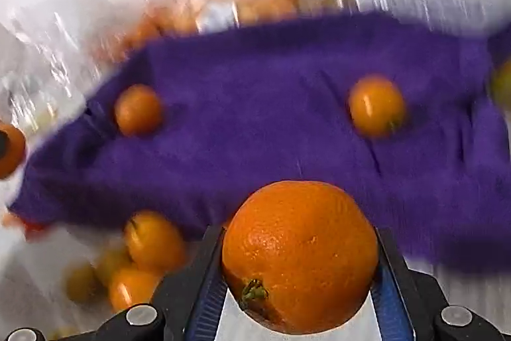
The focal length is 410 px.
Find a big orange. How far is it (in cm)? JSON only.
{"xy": [299, 252], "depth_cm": 9.5}
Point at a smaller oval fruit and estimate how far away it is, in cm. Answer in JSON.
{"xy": [138, 109], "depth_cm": 31.2}
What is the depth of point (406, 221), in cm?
16.9
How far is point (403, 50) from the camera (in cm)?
30.9
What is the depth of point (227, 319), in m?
0.182
